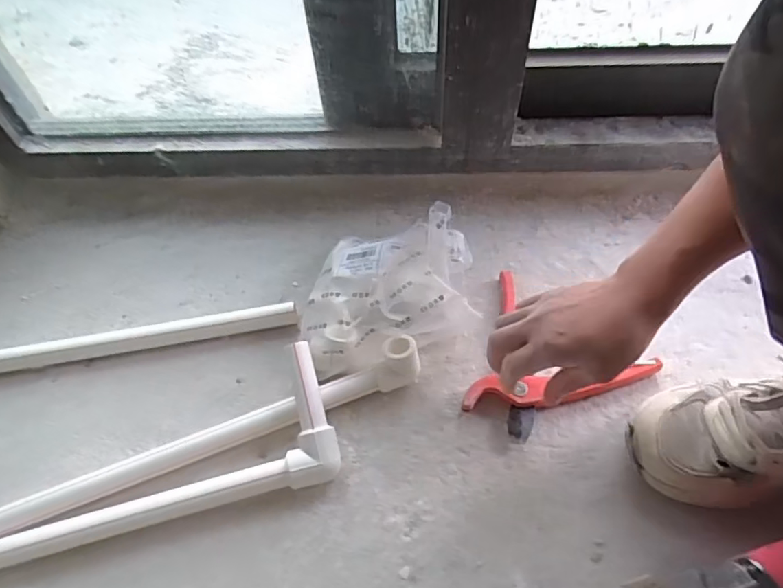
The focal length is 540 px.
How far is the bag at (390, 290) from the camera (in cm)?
58.6
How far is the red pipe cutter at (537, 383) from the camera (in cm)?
57.7
